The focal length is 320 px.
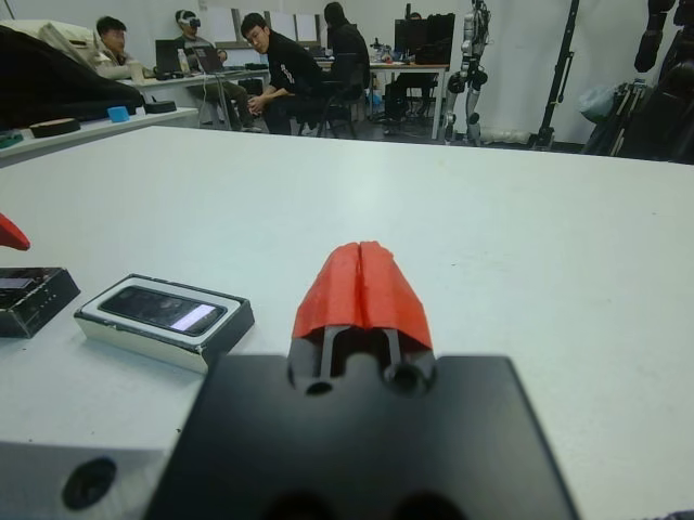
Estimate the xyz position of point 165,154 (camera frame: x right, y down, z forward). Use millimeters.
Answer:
(-383, -252, 643)

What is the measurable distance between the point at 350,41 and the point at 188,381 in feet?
9.22

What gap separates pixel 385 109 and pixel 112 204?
3.38m

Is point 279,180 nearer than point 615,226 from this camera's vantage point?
No

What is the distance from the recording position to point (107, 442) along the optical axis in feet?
0.51

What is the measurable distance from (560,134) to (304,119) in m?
2.04

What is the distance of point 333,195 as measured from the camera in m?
0.43

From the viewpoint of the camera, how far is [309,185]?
1.511 ft

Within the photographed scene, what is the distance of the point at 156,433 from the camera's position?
0.16 meters

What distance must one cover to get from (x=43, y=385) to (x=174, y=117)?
3.338 feet

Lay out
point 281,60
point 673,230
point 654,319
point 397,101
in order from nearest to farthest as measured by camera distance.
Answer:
1. point 654,319
2. point 673,230
3. point 281,60
4. point 397,101

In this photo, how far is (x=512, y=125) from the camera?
2.72 meters

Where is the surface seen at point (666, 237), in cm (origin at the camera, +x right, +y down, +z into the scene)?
(30.5, -4.2, 31.4)

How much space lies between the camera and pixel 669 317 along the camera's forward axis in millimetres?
219

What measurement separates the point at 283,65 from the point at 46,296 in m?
2.34

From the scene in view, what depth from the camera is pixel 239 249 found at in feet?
1.02

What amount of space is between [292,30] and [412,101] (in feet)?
4.81

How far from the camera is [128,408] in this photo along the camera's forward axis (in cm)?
17.2

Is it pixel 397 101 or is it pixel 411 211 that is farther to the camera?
pixel 397 101

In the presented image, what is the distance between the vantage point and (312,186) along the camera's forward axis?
0.46 m

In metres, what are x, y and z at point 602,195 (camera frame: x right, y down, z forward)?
(0.309, -0.108, 0.406)

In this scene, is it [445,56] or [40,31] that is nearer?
[40,31]

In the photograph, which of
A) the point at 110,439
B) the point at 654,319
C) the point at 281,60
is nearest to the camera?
the point at 110,439
